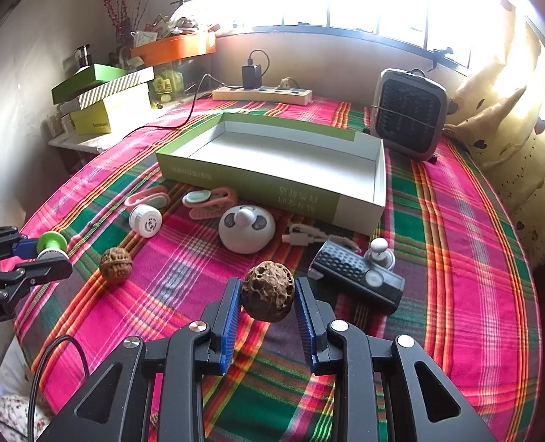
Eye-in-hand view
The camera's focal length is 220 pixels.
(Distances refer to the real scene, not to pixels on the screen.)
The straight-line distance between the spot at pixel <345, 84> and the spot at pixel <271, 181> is 53 centimetres.
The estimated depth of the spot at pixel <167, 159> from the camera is 22 centimetres.
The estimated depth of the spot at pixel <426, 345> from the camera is 11 centimetres.
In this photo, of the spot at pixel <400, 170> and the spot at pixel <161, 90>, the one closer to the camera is the spot at pixel <400, 170>.
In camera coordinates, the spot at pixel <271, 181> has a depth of 19 centimetres.
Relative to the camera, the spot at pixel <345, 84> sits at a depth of 52 centimetres.
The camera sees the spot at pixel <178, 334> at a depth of 7 centimetres.
